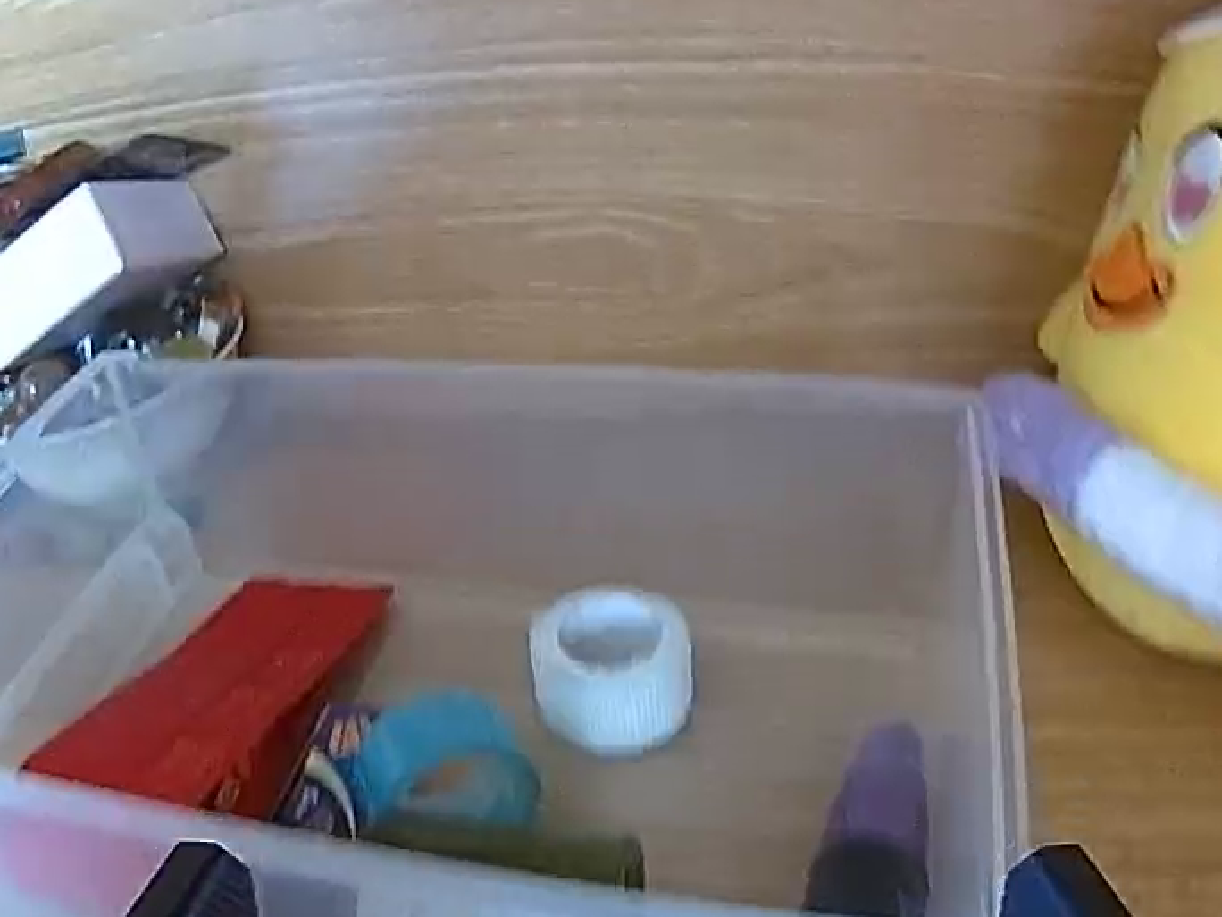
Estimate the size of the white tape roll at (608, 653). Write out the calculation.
Physical size ≈ 4.2 cm
Edge pixels: (611, 588), (611, 755)
Apparent size = 755 - 588 = 167 px
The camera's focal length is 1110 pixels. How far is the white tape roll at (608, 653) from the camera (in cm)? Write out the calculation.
Depth = focal length · physical size / apparent size = 1110 · 4.2 / 167 = 27.9 cm
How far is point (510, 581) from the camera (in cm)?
32.6
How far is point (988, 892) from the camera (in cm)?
15.2
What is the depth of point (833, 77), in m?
0.325
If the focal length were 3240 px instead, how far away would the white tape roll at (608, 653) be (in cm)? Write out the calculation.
Depth = focal length · physical size / apparent size = 3240 · 4.2 / 167 = 81.5 cm
